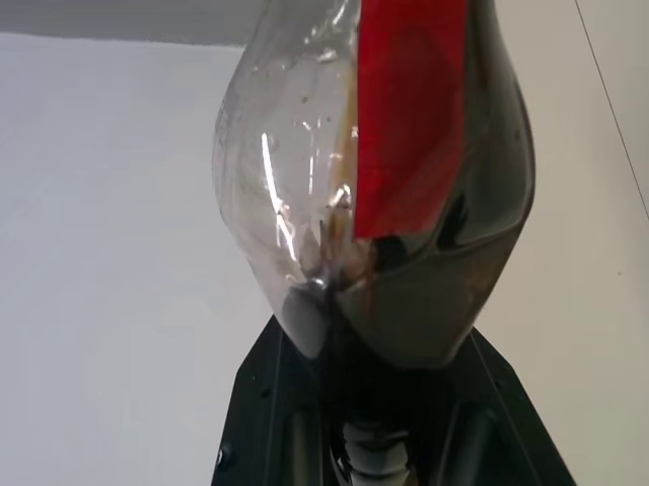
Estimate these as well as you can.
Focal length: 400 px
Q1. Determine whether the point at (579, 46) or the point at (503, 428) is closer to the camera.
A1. the point at (503, 428)

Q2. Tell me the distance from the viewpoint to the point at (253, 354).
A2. 7.2cm

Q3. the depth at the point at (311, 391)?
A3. 6.7cm

